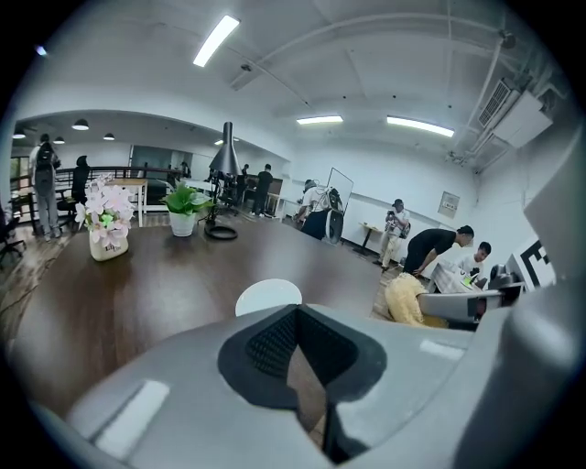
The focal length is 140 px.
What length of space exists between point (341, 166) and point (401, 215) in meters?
2.181

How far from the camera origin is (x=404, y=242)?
112.96 inches

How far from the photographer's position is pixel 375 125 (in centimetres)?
246.1

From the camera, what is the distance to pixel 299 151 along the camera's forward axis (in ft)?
14.473

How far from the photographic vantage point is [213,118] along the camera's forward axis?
248.1cm

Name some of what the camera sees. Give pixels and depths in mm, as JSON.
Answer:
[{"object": "plate", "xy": [267, 296], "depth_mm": 302}]

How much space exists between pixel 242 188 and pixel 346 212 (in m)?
3.138

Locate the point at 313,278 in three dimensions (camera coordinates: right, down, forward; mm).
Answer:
(61, 138, 437)

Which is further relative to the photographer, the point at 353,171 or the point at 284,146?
the point at 284,146

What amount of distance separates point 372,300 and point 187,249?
0.620m

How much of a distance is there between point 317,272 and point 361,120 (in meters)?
3.874

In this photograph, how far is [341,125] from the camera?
9.847 feet

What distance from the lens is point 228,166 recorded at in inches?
18.22

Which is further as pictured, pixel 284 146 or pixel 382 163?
pixel 284 146

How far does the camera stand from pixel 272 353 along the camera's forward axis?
7.2cm

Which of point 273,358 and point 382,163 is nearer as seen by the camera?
point 273,358

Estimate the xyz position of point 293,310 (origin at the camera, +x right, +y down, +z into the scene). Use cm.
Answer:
(-0.1, 5.6, 9.6)

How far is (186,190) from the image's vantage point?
41.0 centimetres
